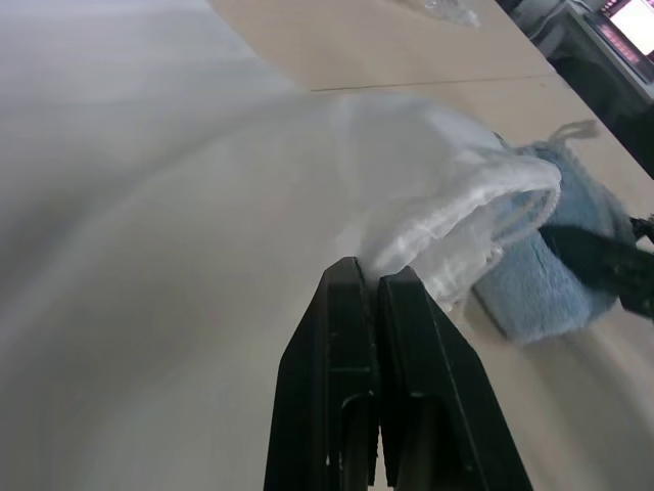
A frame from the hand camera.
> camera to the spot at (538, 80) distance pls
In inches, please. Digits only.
19.4
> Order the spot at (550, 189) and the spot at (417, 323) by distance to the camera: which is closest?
spot at (417, 323)
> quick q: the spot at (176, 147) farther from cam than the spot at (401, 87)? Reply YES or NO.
NO.
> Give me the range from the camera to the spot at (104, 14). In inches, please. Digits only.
7.6
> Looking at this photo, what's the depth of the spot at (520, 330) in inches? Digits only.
8.2
